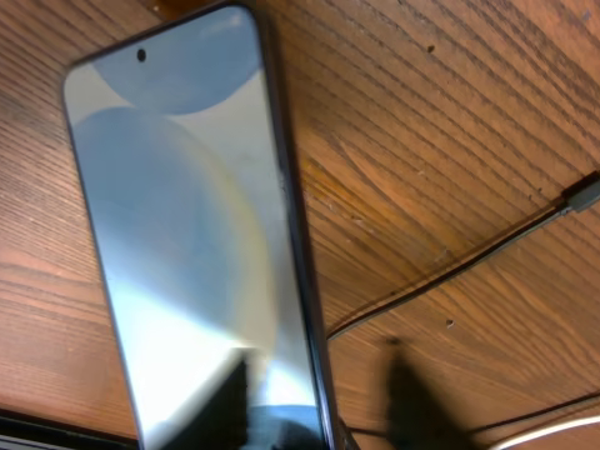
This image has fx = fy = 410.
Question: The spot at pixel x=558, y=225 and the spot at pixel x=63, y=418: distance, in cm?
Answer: 41.9 centimetres

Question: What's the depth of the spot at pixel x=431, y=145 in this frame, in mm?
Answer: 190 millimetres

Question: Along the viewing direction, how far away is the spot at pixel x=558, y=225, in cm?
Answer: 22.9 centimetres

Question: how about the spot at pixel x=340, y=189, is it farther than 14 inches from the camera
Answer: no

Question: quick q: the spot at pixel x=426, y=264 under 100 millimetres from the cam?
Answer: no

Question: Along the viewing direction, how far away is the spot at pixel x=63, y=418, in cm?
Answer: 36.1 centimetres

